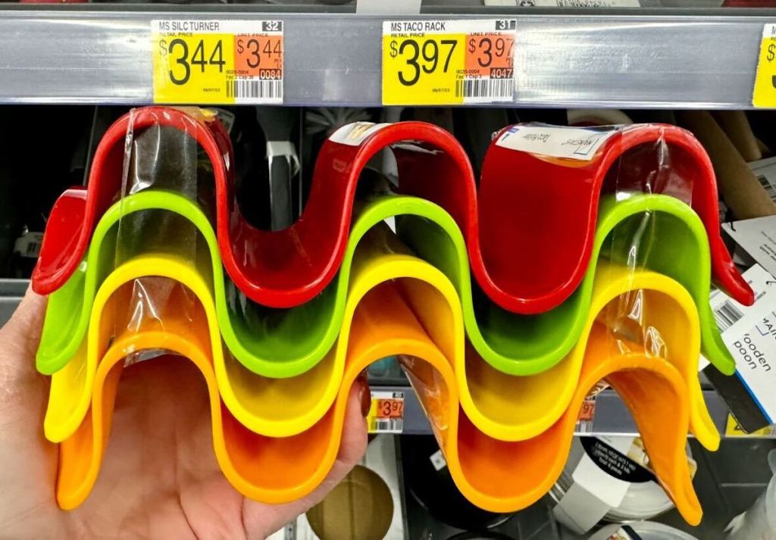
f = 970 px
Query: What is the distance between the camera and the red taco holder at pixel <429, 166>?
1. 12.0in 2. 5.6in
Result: 1
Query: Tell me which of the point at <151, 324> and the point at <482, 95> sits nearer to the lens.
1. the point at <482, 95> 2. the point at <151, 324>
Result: 2
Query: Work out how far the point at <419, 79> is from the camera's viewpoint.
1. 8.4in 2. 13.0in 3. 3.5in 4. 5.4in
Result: 2
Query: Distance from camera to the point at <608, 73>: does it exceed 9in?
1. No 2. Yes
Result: 2
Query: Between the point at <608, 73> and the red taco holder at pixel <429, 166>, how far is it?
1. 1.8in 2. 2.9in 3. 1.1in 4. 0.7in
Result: 2
